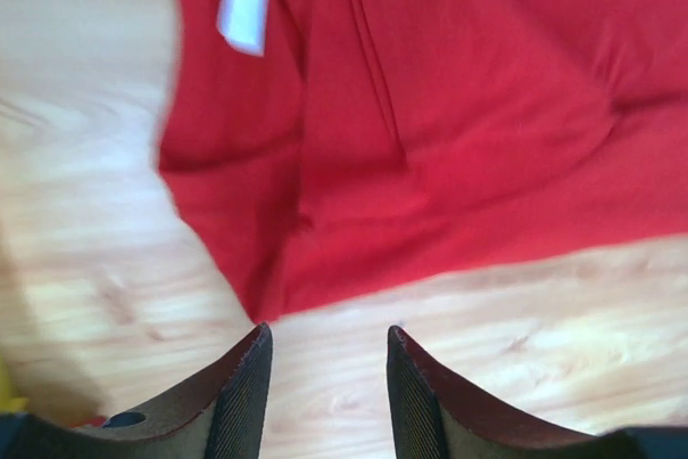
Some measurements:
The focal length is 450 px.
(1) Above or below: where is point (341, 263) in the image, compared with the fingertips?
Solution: above
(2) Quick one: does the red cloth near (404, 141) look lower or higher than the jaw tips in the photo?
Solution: higher
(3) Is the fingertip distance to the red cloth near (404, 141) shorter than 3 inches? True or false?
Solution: false
